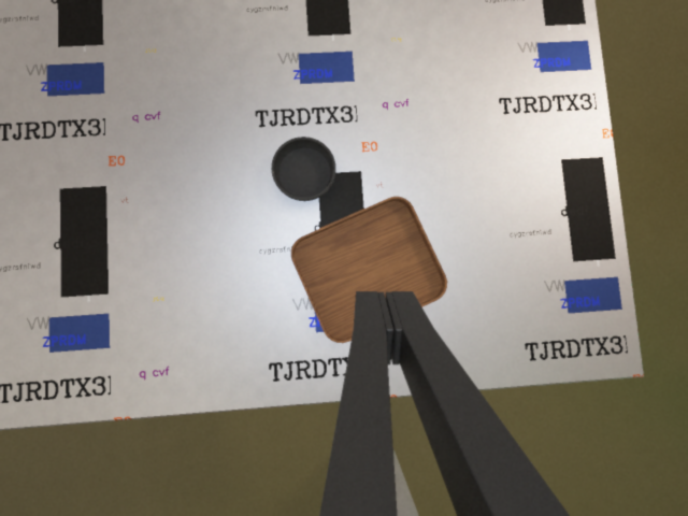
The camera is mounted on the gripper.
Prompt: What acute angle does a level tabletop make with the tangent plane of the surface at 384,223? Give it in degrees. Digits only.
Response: 0

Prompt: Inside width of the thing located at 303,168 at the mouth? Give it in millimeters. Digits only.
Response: 62

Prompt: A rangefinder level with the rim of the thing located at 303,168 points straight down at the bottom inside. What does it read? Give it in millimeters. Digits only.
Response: 16

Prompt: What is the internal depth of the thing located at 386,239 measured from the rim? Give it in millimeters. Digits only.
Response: 12

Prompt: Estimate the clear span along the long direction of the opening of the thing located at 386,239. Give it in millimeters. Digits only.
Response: 133

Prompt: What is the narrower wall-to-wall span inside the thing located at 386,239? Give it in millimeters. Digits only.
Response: 112

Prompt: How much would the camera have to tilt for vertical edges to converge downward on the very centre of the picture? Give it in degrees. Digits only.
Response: 5

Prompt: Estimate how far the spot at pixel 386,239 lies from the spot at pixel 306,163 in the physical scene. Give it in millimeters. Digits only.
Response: 118

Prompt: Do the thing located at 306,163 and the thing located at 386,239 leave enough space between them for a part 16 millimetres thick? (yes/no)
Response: yes

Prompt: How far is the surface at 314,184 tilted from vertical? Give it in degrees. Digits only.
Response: 90

